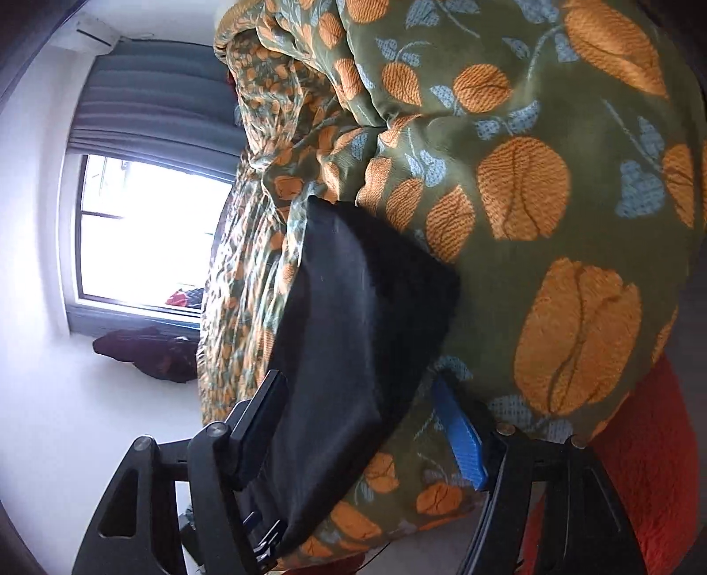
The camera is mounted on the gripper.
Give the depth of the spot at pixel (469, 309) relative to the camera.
Around 9.4 cm.
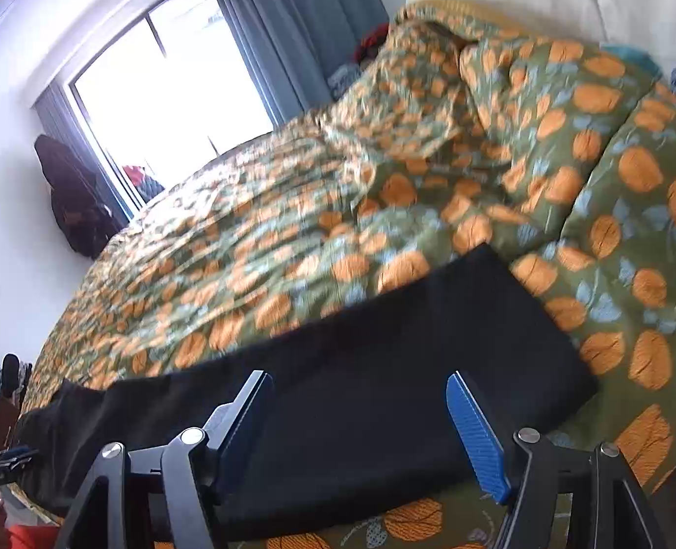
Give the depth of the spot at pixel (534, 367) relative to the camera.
Around 13.2 cm.
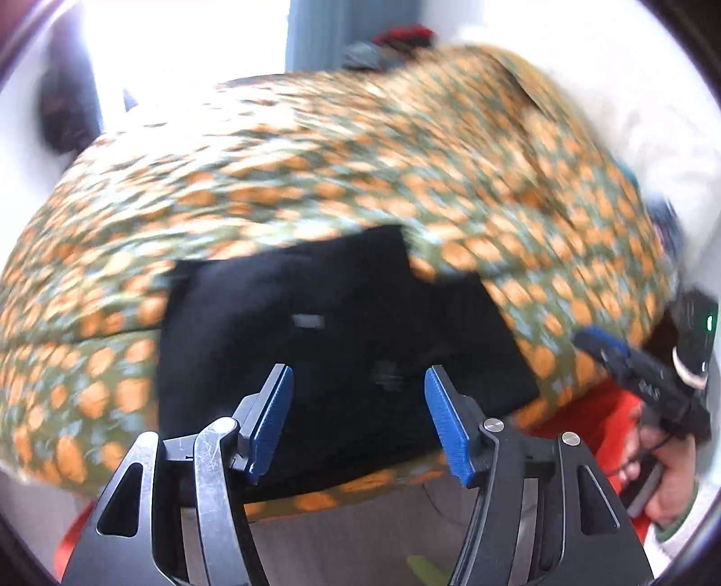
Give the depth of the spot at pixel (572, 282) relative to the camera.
Around 34.3 cm.
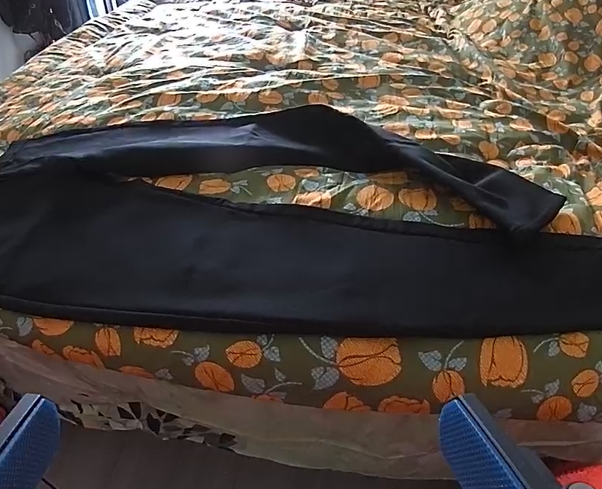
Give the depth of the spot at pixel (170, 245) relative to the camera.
Around 44.9 cm.
